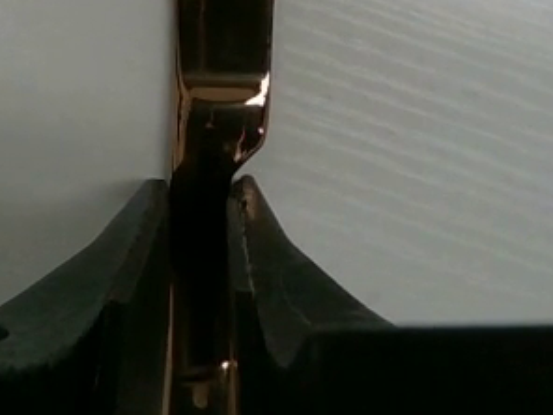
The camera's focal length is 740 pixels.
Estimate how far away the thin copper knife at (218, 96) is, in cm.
14.0
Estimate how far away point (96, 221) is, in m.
0.149
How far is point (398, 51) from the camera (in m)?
0.146
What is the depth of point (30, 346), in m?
0.070
